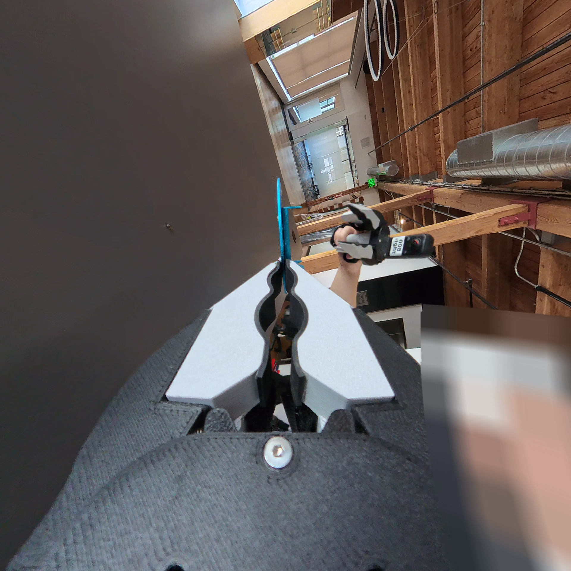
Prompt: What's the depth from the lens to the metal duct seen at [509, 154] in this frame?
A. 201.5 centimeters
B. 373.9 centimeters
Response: A.

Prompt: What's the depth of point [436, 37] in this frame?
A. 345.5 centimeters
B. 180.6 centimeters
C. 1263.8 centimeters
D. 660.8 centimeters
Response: A.

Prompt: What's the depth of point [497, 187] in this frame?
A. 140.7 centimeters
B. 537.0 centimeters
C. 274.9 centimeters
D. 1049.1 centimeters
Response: C.

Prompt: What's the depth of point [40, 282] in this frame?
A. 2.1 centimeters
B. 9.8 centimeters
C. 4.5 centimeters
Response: B.

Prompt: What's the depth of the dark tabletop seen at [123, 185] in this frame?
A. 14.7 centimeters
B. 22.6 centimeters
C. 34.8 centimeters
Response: A.

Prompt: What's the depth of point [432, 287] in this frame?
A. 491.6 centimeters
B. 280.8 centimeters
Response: A.

